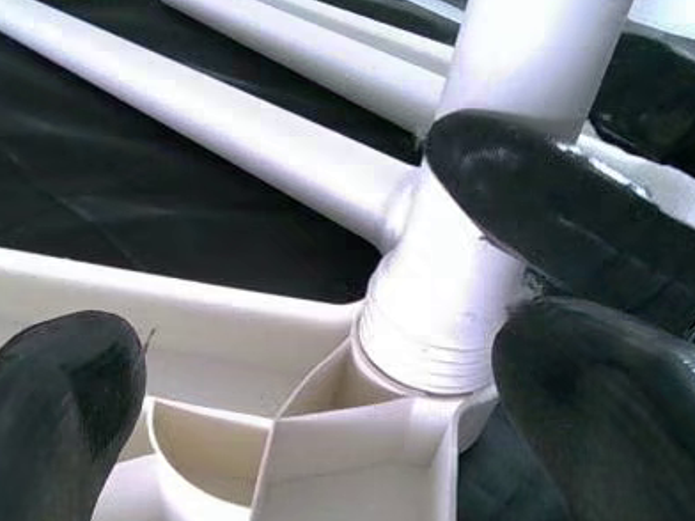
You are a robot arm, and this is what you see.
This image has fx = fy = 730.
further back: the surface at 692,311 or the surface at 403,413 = surface at 403,413
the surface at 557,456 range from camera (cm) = 8.8
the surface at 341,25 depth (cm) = 43.7
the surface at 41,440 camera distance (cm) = 6.4
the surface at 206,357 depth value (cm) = 25.1
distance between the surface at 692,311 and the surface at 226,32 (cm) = 35.1
